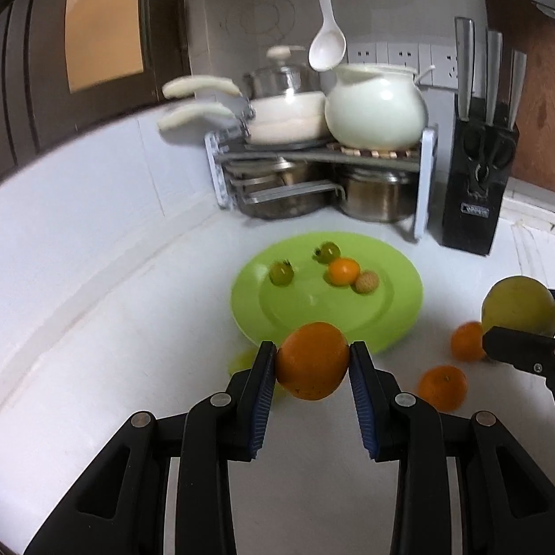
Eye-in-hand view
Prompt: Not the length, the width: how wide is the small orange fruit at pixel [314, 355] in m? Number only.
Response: 0.029

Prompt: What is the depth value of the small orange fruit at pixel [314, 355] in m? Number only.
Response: 0.106

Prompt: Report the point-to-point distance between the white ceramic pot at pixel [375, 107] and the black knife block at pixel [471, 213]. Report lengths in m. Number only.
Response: 0.199

